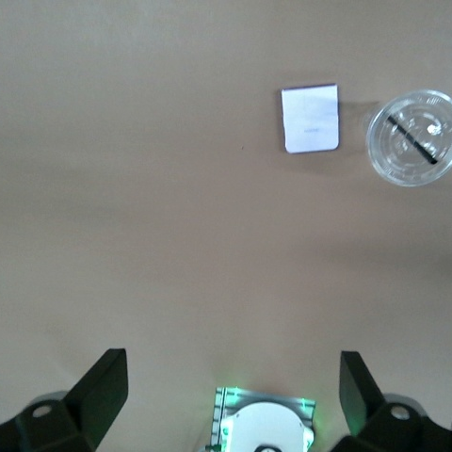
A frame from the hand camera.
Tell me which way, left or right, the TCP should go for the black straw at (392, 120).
My answer: right.
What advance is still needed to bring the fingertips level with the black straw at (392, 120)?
Something like 8.8 inches.
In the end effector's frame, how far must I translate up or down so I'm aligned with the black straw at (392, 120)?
You'd move 5.7 inches up.
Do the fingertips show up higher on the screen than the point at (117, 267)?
No.
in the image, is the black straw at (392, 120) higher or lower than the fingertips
The black straw at (392, 120) is higher in the image.
